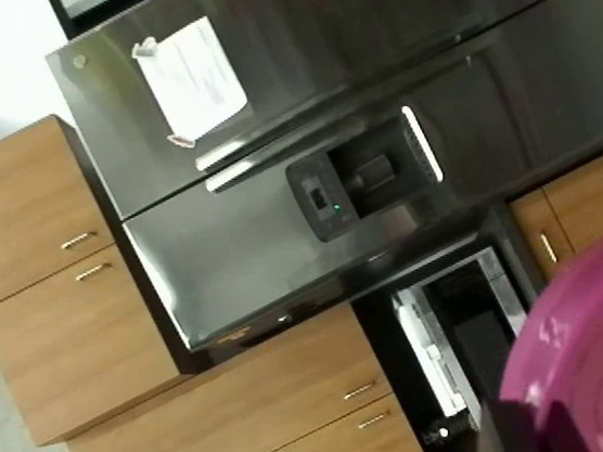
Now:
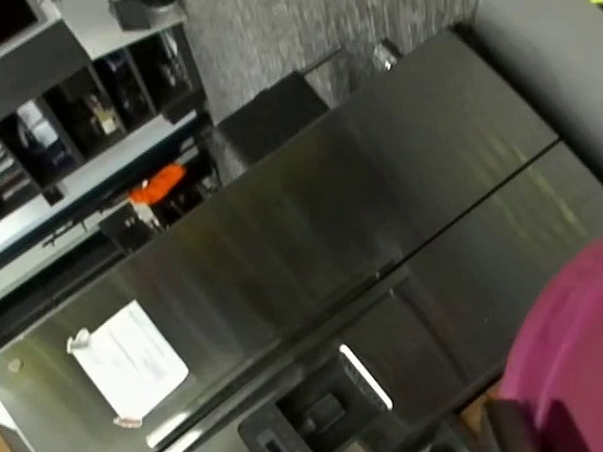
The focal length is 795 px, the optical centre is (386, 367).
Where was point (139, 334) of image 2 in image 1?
[204, 52]
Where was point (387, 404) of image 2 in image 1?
[438, 177]
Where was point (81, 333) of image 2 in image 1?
[148, 40]
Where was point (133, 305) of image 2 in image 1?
[204, 20]
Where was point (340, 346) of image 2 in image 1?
[403, 106]
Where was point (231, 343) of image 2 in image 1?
[298, 78]
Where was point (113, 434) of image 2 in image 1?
[170, 152]
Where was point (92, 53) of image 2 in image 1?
out of view
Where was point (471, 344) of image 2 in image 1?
[540, 131]
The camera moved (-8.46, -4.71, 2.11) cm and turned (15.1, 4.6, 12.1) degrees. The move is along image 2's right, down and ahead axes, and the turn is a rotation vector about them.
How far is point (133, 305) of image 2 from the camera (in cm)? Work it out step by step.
Match in image 1: (204, 20)
Lens distortion: small
Without the rotation = (204, 20) rotated by (-15.1, -4.6, -12.1) degrees = (106, 291)
Parallax in x = 106 - 133 = -27 px
Pixels from centre = 106 - 386 = -280 px
Depth = (focal length · move right - pixels from centre · move ahead) / parallax = (795 · (-8.46) - (-280) · 2.11) / (-27) = (-6725.7 - (-590.8)) / (-27) = -6134.9 / (-27) = 227.2 cm
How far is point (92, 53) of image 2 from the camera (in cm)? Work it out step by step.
Match in image 1: out of view, so can't triangulate
Depth ≈ 502.6 cm
